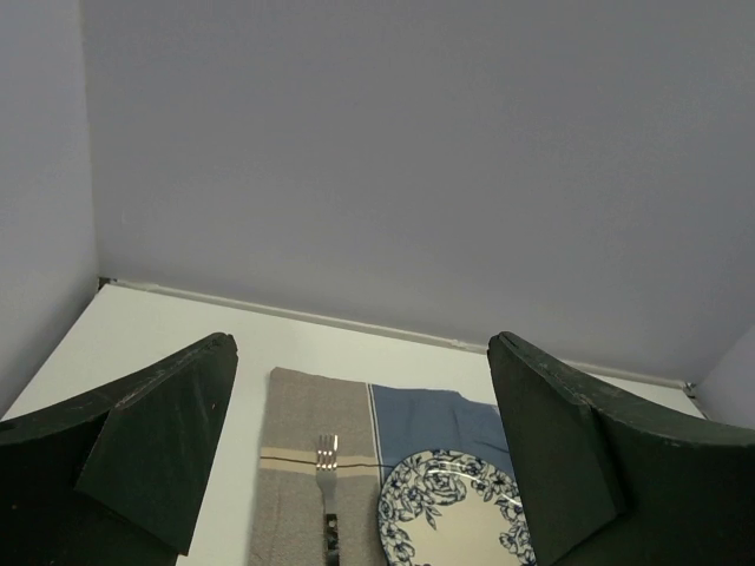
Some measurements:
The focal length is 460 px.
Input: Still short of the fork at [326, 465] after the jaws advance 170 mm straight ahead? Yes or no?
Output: no
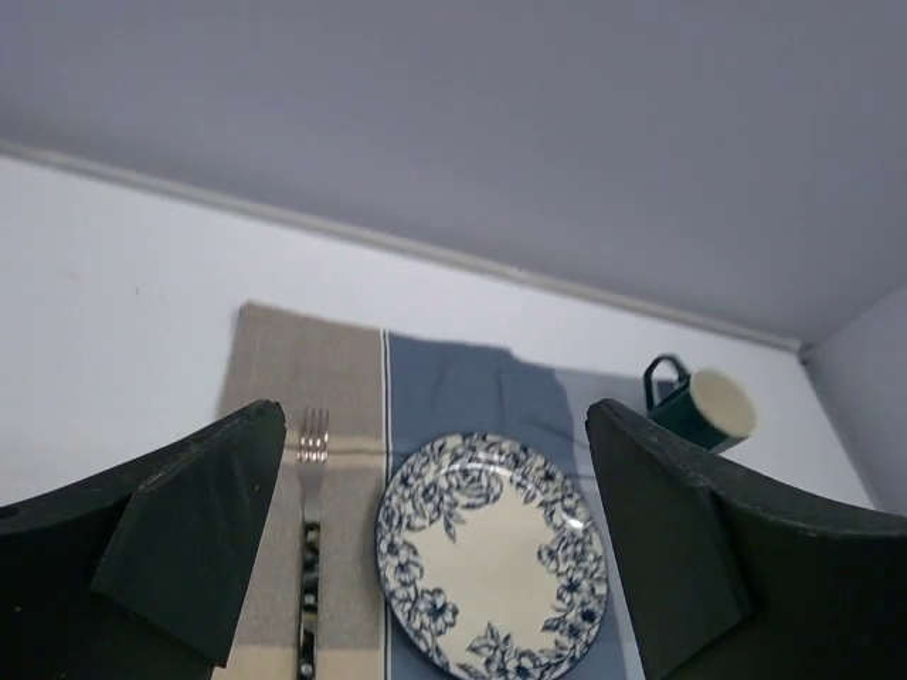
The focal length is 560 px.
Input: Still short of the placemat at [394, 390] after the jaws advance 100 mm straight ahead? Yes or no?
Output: yes
